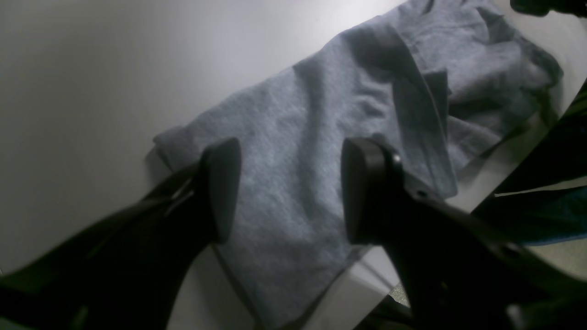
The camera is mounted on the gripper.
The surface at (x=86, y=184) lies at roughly 20 cm from the camera.
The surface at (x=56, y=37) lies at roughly 23 cm from the camera.
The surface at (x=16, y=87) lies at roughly 21 cm from the camera.
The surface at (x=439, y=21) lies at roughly 28 cm from the camera.
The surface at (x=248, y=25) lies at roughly 26 cm from the camera.
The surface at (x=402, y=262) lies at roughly 8 cm from the camera.
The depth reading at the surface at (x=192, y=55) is 24 cm.
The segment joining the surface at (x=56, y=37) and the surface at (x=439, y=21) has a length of 39 cm.
